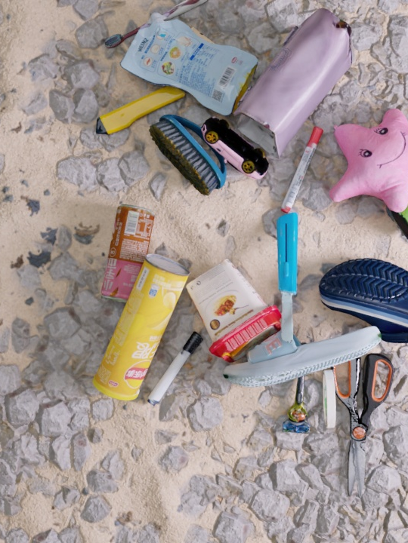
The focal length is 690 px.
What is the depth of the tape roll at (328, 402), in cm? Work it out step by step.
Opposite edges: (329, 369), (330, 428)
Physical size parallel to the image plane ≈ 9.1 cm
Apparent size = √((330 - 329)² + (428 - 369)²) = 59 px
Depth = focal length × physical size / apparent size = 690 × 9.1 / 59 = 106.4 cm
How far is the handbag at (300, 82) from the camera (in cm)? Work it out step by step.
Opposite edges: (343, 20), (250, 140)
Physical size parallel to the image plane ≈ 22.7 cm
Apparent size = √((343 - 250)² + (140 - 20)²) = 152 px
Depth = focal length × physical size / apparent size = 690 × 22.7 / 152 = 103.0 cm
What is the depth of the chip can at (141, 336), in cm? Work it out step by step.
Opposite edges: (170, 258), (111, 397)
Physical size parallel to the image plane ≈ 22.4 cm
Apparent size = √((170 - 111)² + (397 - 258)²) = 151 px
Depth = focal length × physical size / apparent size = 690 × 22.4 / 151 = 102.4 cm
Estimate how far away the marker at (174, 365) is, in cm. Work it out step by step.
Opposite edges: (199, 333), (150, 404)
Physical size parallel to the image plane ≈ 13.3 cm
Apparent size = √((199 - 150)² + (404 - 333)²) = 86 px
Depth = focal length × physical size / apparent size = 690 × 13.3 / 86 = 106.7 cm
